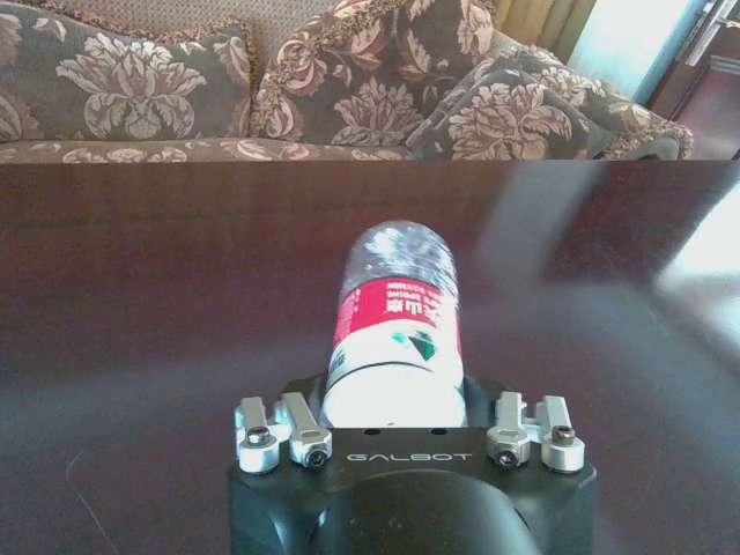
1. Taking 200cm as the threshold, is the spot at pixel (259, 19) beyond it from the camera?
no
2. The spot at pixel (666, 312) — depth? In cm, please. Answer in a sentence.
Relative to the camera, the spot at pixel (666, 312) sits at a depth of 36.0cm.
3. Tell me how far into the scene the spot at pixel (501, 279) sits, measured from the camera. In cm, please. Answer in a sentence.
Seen from the camera, the spot at pixel (501, 279) lies at a depth of 33.9cm.
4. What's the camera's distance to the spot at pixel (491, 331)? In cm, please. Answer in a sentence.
From the viewpoint of this photo, the spot at pixel (491, 331) is 29.7cm away.
